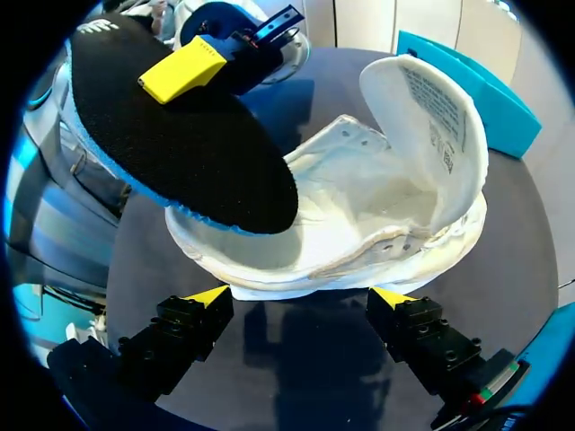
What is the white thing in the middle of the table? A white shoe
Relative to the camera, is point (246, 184) nearer than the blue insole at (181, 153)? Return a boolean. false
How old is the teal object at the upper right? Can't tell from the photo
How far is point (318, 145) from where the picture was taken? 11.3 cm
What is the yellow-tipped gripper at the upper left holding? It is holding a black insole with a blue edge.
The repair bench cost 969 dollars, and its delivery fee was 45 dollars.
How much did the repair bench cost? The repair bench cost 969 dollars.
Report the depth value at point (190, 222). 8.8 cm
